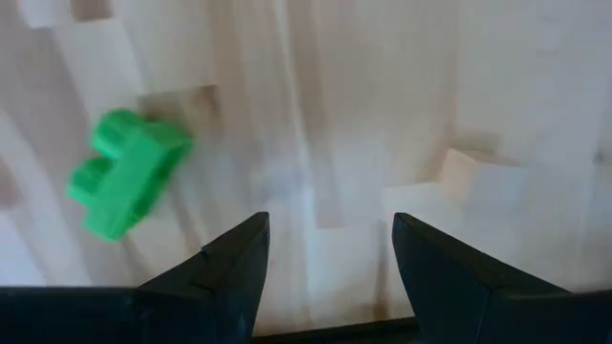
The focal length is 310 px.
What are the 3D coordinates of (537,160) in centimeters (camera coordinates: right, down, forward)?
(14.1, -0.9, 18.8)

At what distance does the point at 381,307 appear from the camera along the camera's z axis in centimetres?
22.3

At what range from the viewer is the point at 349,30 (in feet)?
0.525

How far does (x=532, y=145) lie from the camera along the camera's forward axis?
0.606 ft

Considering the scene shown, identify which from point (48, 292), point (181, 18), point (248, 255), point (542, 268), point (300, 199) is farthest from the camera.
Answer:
point (542, 268)

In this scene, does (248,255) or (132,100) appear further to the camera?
(132,100)

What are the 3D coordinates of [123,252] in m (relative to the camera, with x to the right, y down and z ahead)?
(-0.119, 0.050, 0.198)

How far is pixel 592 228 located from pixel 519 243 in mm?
49

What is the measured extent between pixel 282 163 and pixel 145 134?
7.3 centimetres

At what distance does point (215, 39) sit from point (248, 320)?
137mm

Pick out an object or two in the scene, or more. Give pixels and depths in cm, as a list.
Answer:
- tan block [478,186]: 19.3 cm
- green block [125,184]: 15.2 cm

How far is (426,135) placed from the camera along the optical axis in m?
0.180

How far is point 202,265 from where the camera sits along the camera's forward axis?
6.8cm

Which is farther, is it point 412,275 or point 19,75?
point 19,75

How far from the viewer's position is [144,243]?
19.7cm

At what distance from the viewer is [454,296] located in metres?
0.071

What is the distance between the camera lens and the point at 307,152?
18.1 centimetres

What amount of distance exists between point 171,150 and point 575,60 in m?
0.222
